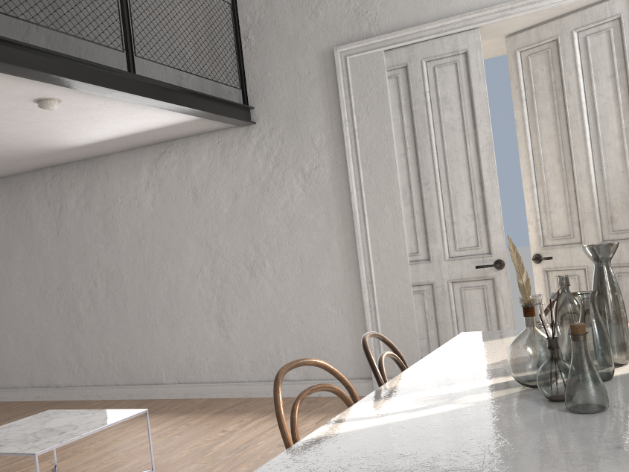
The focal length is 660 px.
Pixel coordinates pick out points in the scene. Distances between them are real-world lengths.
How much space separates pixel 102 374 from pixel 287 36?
3.86 meters

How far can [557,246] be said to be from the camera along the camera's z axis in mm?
5138

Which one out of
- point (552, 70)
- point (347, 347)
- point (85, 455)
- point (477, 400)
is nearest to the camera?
point (477, 400)

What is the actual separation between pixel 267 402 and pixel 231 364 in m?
0.59

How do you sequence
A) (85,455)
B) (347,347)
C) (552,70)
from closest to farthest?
(85,455)
(552,70)
(347,347)

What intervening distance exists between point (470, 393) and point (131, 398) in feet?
17.6

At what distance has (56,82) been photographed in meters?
4.05

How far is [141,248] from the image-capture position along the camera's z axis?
6.56m

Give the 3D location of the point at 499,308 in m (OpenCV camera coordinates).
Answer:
(1.43, 0.56, 5.04)

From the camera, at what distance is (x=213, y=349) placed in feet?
20.4

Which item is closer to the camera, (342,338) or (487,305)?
(487,305)

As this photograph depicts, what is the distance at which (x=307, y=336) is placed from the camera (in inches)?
227

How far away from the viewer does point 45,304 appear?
7165mm

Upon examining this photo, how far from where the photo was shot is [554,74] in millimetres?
5069

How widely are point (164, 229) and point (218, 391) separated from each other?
162cm

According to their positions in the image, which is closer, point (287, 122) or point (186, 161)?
point (287, 122)

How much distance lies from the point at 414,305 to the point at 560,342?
337 cm

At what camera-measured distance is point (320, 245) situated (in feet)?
18.7

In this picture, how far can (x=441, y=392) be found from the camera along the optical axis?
196 cm

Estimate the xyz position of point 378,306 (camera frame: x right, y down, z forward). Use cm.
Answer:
(53, 58, 547)

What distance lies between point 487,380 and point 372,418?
0.47 m

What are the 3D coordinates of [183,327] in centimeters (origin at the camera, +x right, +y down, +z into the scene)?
(-125, 88, 636)
